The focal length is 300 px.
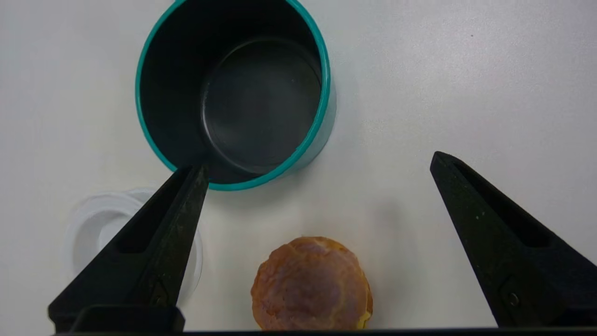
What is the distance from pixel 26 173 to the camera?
0.984ft

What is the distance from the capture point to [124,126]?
0.878ft

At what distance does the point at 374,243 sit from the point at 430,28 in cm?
14.8

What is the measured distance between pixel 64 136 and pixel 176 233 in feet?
0.920

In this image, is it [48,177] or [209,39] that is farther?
[48,177]

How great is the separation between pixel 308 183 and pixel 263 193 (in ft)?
0.119

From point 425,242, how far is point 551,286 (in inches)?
5.48

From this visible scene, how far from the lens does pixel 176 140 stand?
200mm

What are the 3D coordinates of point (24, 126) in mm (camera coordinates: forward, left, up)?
(299, 275, 44)

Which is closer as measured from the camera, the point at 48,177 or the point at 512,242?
the point at 512,242

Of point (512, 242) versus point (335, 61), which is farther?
point (335, 61)

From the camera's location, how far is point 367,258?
0.687 feet

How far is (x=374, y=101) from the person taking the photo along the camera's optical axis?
0.207 meters

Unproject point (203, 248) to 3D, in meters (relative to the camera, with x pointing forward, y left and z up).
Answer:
(0.246, 0.078, -0.065)

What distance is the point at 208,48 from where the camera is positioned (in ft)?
0.701

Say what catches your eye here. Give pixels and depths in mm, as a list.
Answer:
- pink-and-yellow bun [311, 282]: 168 mm
- teal saucepan [233, 94]: 231 mm
- flat white disc [93, 223]: 233 mm

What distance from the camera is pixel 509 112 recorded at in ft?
0.607

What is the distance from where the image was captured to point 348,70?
211 millimetres
